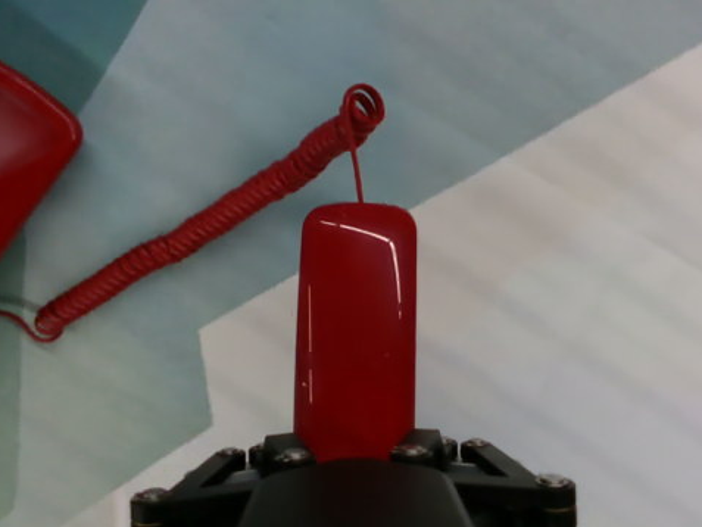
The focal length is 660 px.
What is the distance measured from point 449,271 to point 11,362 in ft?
0.783

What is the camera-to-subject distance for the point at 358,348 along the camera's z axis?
6.90 inches

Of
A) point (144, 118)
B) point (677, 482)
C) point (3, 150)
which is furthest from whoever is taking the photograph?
point (677, 482)

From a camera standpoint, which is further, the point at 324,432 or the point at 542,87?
the point at 542,87

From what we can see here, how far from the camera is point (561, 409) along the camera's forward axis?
34.6 centimetres

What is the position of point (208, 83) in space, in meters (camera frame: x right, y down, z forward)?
(-0.069, -0.087, 0.324)

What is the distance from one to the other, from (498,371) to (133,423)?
0.197 metres

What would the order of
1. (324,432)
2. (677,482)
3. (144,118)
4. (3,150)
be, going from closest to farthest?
(324,432), (3,150), (144,118), (677,482)

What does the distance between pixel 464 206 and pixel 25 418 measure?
0.859 feet

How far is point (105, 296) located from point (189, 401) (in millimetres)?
71

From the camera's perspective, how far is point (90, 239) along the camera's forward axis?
13.50 inches

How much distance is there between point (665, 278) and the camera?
0.330m

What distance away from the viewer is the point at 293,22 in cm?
31.6

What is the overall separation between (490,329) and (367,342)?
0.178 metres

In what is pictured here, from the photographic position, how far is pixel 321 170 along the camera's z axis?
31.0 cm

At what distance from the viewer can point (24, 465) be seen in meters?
0.370

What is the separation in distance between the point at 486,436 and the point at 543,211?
0.122 meters

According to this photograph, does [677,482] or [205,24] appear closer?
[205,24]

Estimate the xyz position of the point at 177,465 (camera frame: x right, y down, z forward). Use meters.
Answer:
(-0.095, 0.110, 0.363)

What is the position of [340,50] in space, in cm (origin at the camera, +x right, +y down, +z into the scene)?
(-0.5, -10.1, 31.7)

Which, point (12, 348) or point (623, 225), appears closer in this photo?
point (623, 225)

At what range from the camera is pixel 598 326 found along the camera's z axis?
13.25 inches

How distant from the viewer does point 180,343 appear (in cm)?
35.1
